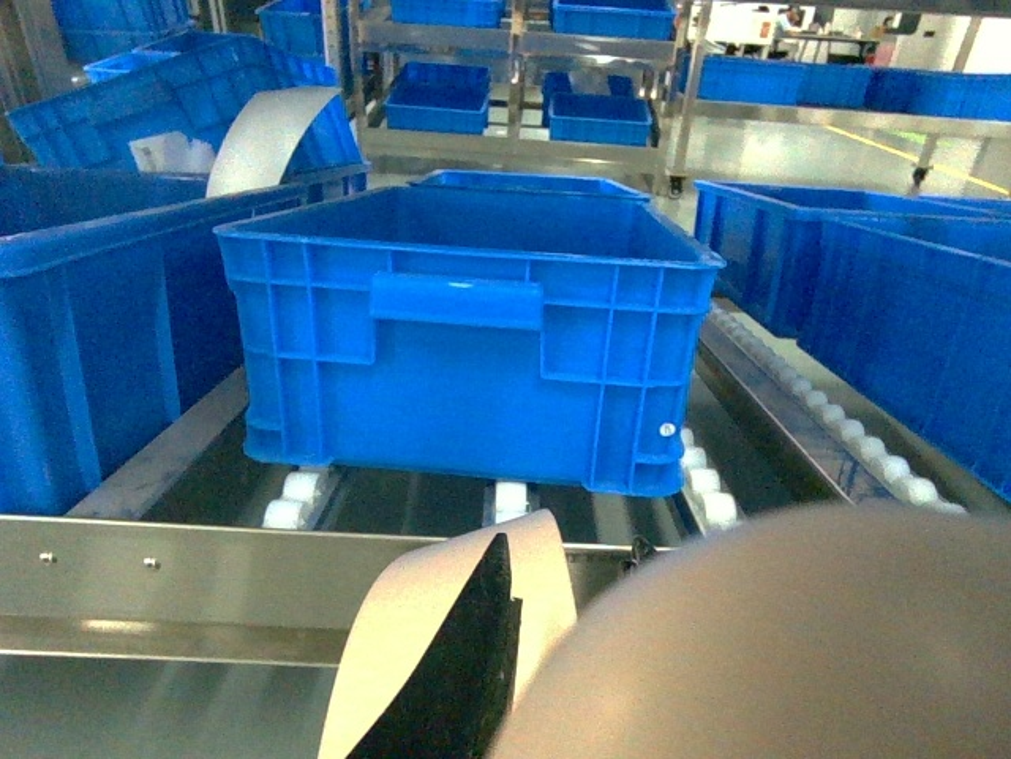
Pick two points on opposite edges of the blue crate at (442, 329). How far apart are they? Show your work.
Real size ≈ 28.7 cm
Edges: (241, 311), (693, 352)
Size in pixels = √((693 - 241)² + (352 - 311)²) = 454 px
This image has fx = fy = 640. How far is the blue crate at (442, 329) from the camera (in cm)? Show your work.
Distance from the camera = focal length · real size / size in pixels = 640 · 28.7 / 454 = 40.5 cm
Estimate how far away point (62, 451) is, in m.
0.355
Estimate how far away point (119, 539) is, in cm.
34.3
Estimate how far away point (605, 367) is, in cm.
38.8
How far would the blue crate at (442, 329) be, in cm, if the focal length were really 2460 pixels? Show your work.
Distance from the camera = focal length · real size / size in pixels = 2460 · 28.7 / 454 = 155.5 cm
